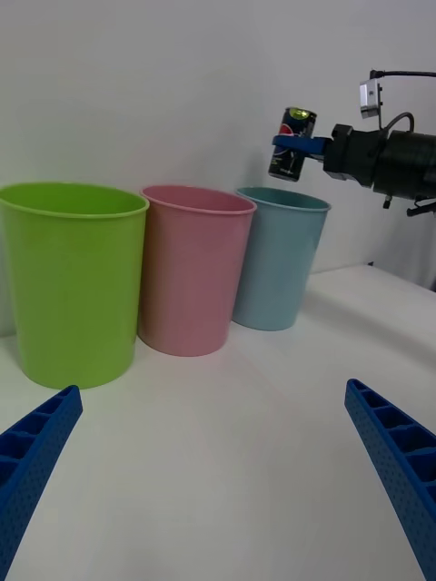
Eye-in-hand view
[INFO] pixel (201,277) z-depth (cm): 46.0
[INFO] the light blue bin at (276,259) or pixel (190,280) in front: pixel (190,280)
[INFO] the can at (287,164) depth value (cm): 51.9
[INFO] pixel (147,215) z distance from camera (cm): 45.1
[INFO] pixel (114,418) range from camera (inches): 15.4
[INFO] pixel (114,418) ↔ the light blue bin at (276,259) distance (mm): 322
